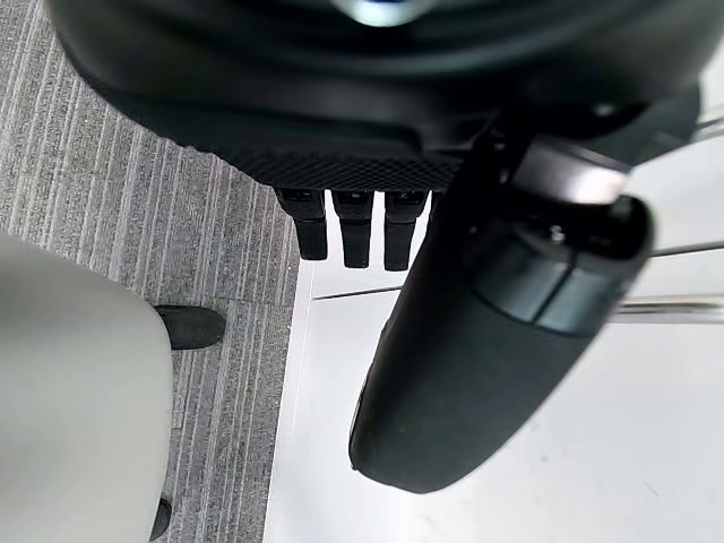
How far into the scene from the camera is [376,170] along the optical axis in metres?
0.076

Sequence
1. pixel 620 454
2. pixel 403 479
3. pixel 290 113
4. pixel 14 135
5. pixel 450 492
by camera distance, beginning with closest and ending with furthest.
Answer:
pixel 290 113
pixel 403 479
pixel 620 454
pixel 450 492
pixel 14 135

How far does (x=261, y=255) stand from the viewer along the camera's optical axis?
0.620 meters

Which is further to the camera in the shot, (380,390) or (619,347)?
(619,347)

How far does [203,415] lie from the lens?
22.32 inches

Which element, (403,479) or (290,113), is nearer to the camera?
(290,113)

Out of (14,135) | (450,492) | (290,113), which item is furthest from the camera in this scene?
(14,135)

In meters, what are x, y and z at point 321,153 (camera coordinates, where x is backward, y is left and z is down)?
(-0.066, 0.011, -0.027)

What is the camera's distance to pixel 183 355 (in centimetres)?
55.7

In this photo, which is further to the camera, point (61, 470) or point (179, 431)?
point (179, 431)

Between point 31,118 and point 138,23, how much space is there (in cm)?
67.7

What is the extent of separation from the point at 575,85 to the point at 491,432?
0.056m

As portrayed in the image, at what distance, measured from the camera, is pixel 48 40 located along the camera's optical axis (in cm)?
48.4

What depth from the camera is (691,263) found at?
13.1 cm

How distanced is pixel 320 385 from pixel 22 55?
0.648 metres

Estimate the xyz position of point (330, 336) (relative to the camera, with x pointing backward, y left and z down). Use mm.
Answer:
(-456, 66, 64)

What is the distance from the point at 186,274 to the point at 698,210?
62.0cm

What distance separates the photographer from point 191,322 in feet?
1.730

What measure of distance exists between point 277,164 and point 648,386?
0.162m

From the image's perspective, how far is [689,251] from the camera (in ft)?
0.436

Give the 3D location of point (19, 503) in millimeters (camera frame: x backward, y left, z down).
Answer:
(-83, 92, 55)

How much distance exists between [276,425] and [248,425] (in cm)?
5.0

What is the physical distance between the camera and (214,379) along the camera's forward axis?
0.577 meters
